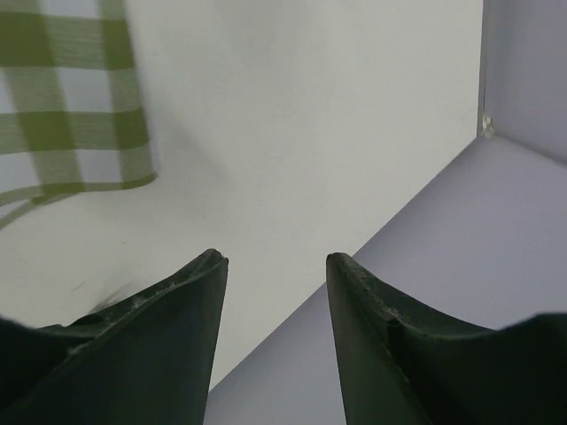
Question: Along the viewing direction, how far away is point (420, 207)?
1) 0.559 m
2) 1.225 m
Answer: 1) 0.559 m

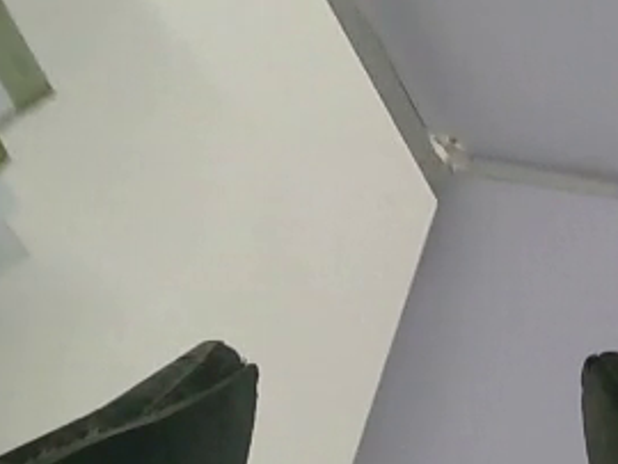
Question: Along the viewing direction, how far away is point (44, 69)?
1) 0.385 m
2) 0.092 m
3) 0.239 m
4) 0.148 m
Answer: 3) 0.239 m

